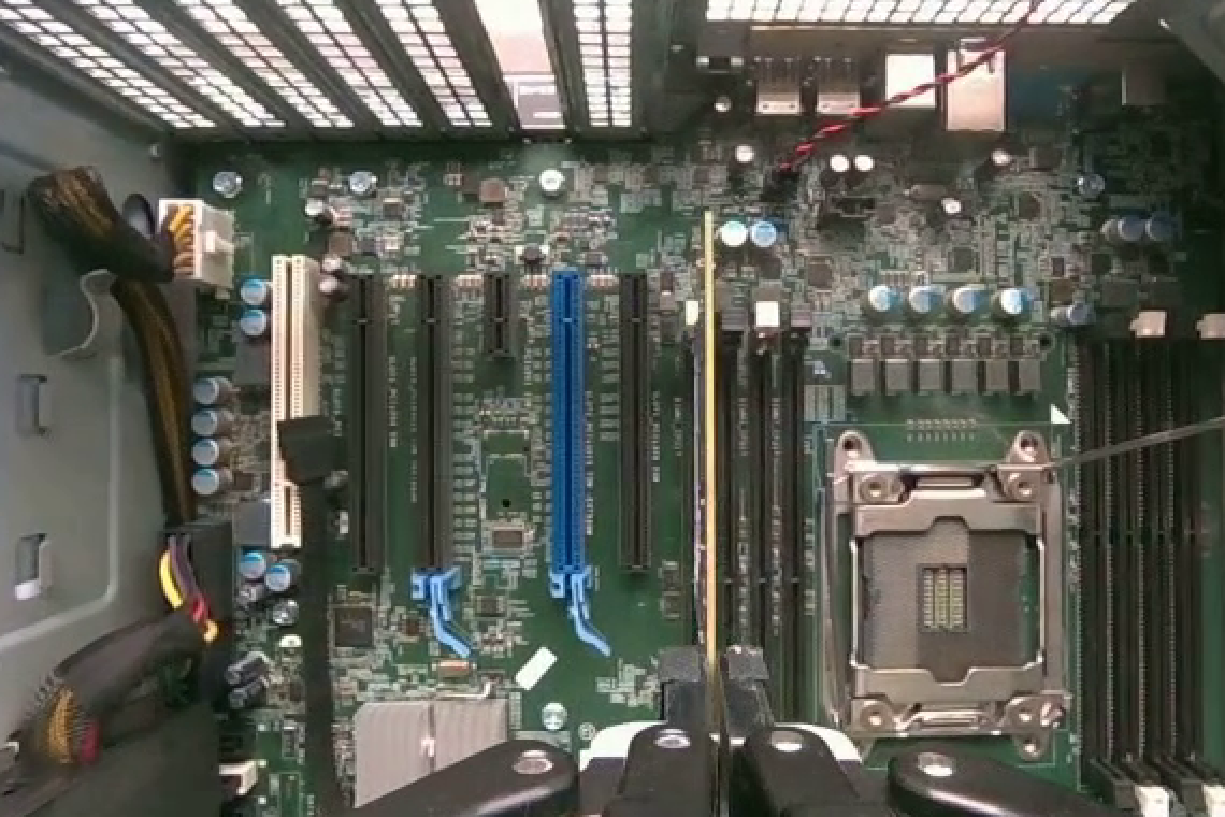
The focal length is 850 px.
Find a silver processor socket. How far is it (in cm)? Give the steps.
Location: (938, 583)
Endpoints: (939, 462), (948, 735)
Size in the image = sqrt((948 - 939)^2 + (735 - 462)^2) = 273 px
Physical size ≈ 8.4 cm
Distance from the camera = focal length * physical size / size in the image = 850 * 8.4 / 273 = 26.2 cm
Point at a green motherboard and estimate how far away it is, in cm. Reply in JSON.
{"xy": [510, 510], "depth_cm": 26.1}
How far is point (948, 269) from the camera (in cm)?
26.6
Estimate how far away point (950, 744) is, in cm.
26.2
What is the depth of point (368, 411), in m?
0.255
